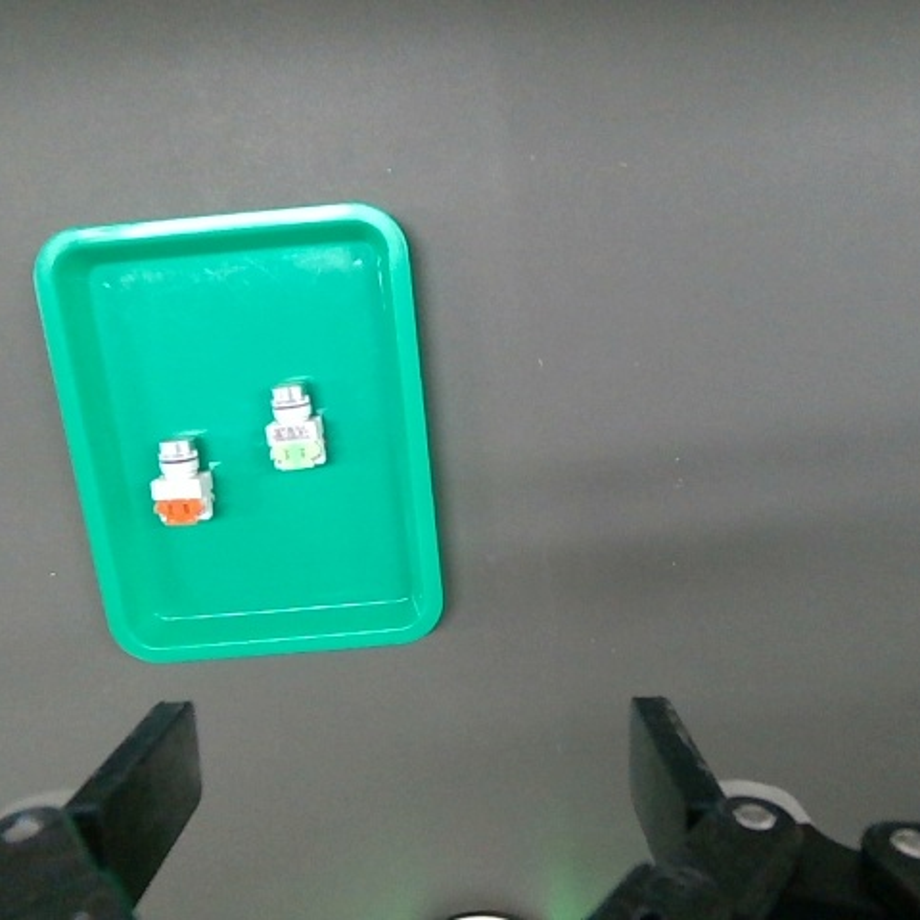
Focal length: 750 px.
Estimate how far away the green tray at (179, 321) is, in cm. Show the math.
Actual size ≈ 32.9 cm
Edge pixels: (217, 217), (260, 653)
Size in the image = √((260 − 217)² + (653 − 217)²) = 438 px
Distance = focal length × actual size ÷ size in the image = 750 × 32.9 ÷ 438 = 56.3 cm
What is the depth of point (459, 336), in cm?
55.5
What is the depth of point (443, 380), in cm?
56.3
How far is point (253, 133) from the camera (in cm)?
52.0
